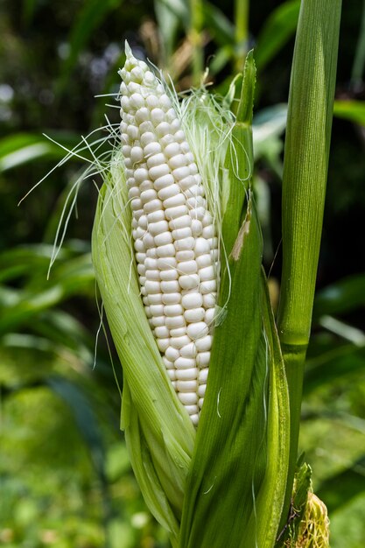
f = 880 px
### how far away is the corn cob from the camera in this shot
Report lengths in centimetres.
Close to 39 cm.

### The corn cob at x=170, y=231 from the green husk at x=139, y=364, distance? Report lengths in centimetres.
Close to 6 cm.

